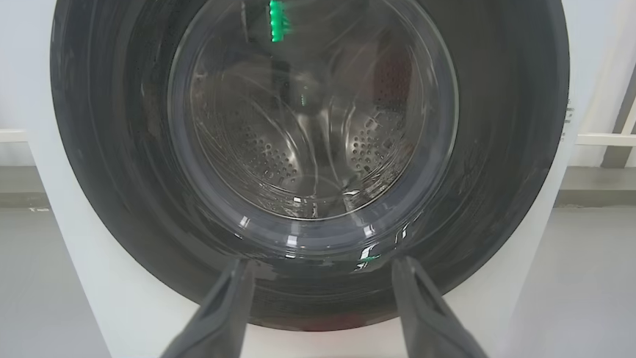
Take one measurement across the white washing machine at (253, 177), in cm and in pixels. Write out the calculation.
Actual span ≈ 59.6 cm
Edges: (42, 177), (561, 177)
Apparent span = 561 − 42 = 519 px
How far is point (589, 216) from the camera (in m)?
1.27
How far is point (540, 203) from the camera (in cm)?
43.1
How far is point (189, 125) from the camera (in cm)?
38.5
